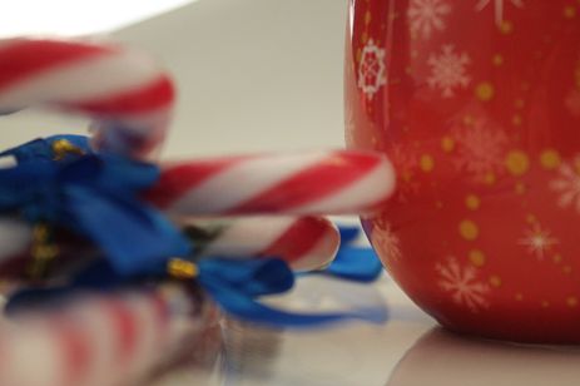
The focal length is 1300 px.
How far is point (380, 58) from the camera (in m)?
0.272
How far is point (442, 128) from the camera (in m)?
0.261
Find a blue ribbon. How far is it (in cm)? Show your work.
Pixel: (217, 283)
Endpoints: (14, 295), (386, 313)
Size in pixels = sqrt((386 - 14)**2 + (313 - 295)**2) = 372 px
Physical size ~ 6.7 cm
Depth = focal length * physical size / size in pixels = 1300 * 6.7 / 372 = 23.4 cm
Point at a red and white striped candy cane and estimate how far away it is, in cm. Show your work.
Pixel: (277, 183)
Endpoints: (149, 193), (392, 178)
Size in pixels = sqrt((392 - 149)**2 + (193 - 178)**2) = 243 px
Physical size ~ 4.4 cm
Depth = focal length * physical size / size in pixels = 1300 * 4.4 / 243 = 23.5 cm
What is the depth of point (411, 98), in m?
0.265
